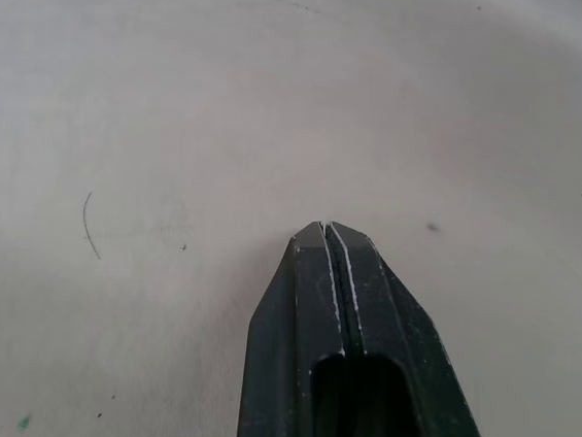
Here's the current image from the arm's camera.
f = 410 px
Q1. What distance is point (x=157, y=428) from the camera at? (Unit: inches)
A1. 3

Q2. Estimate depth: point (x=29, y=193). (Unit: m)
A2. 0.09

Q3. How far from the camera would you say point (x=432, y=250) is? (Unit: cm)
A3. 11

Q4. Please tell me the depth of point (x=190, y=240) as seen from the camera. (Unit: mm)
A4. 103

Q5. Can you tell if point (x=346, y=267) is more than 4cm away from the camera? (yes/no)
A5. yes

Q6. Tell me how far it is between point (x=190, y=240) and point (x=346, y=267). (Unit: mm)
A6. 48

